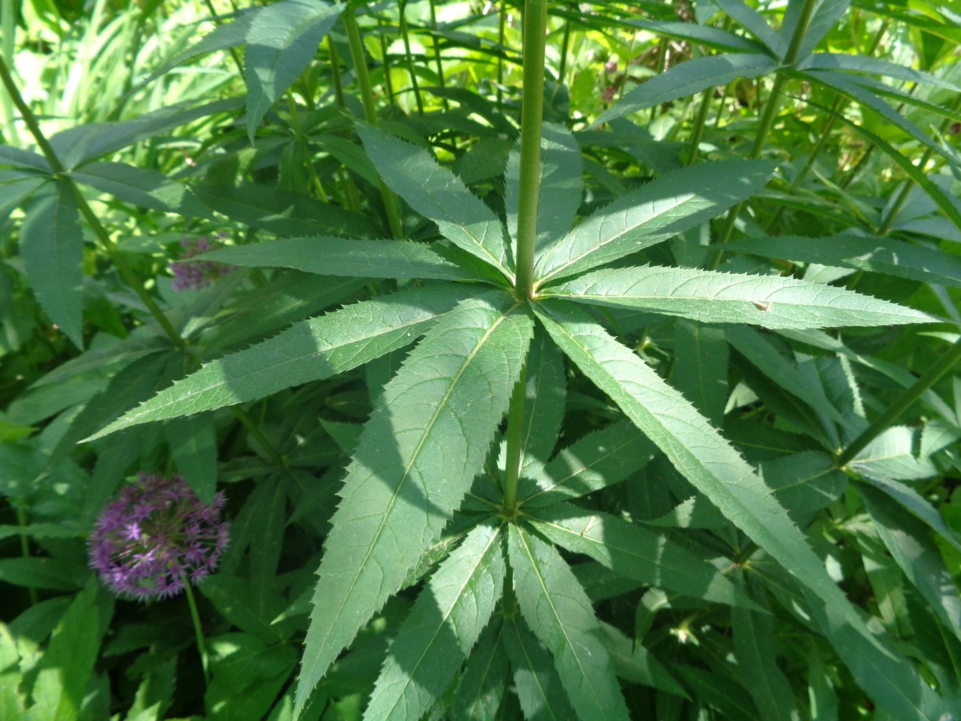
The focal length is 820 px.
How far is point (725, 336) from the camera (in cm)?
38.9
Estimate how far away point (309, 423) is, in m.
0.536
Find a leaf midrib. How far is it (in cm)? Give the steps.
Position in the image: (406, 473)
Edges: (307, 675), (515, 303)
Size in the image = √((515 - 307)² + (675 - 303)²) = 426 px
Real size ≈ 12.1 cm
Depth = focal length × real size / size in the image = 820 × 12.1 / 426 = 23.3 cm
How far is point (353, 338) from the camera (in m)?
0.258
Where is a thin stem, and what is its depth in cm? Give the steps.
Position in the image: (369, 110)
Edges: (348, 7), (398, 237)
Size in the image = √((398 - 348)² + (237 - 7)²) = 235 px
Real size ≈ 10.9 cm
Depth = focal length × real size / size in the image = 820 × 10.9 / 235 = 38.0 cm
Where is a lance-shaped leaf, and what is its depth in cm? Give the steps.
Position in the image: (733, 297)
Edges: (546, 288), (932, 317)
Size in the image = √((932 - 546)² + (317 - 288)²) = 387 px
Real size ≈ 12.2 cm
Depth = focal length × real size / size in the image = 820 × 12.2 / 387 = 25.9 cm
